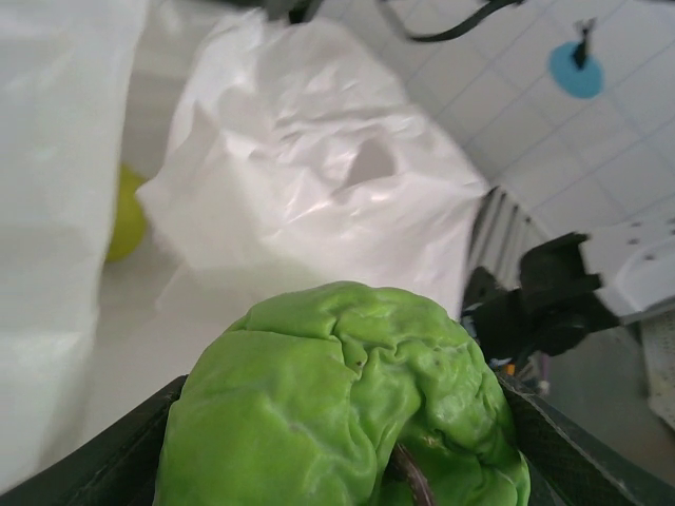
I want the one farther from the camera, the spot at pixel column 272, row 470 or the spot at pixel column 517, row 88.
The spot at pixel column 517, row 88
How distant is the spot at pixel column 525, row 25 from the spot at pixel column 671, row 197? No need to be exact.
0.32m
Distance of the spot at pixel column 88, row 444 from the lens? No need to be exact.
0.06m
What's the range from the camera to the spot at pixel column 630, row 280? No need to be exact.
0.32m
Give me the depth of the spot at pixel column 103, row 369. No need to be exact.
0.25m
